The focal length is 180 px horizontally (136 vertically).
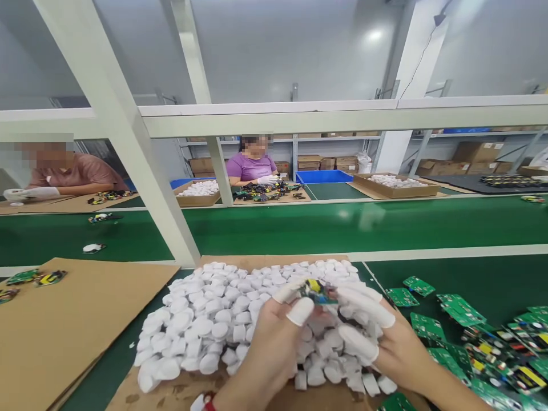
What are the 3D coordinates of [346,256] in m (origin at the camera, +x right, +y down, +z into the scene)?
(0.187, 0.174, 0.459)

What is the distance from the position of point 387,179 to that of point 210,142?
107.3cm

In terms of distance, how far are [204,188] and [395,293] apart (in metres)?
1.046

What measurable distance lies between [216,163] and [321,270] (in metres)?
0.627

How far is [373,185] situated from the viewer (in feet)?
3.144

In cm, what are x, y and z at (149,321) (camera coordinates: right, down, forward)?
(-19.2, 23.8, 28.7)

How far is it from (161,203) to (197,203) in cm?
55.4

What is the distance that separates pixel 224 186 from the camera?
2.574 feet

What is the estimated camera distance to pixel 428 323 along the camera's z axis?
0.939ft

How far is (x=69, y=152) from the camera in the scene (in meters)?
1.120

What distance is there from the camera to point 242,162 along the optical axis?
129.8 cm

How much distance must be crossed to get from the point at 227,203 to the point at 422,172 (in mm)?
4161

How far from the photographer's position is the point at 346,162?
11.181ft

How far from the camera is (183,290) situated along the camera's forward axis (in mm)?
308

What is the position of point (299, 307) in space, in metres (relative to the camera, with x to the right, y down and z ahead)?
(0.028, 0.148, 0.198)

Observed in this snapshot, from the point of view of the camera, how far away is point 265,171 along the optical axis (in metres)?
1.385

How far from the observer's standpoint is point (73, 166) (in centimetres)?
118.3

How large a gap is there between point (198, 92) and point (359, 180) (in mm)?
967
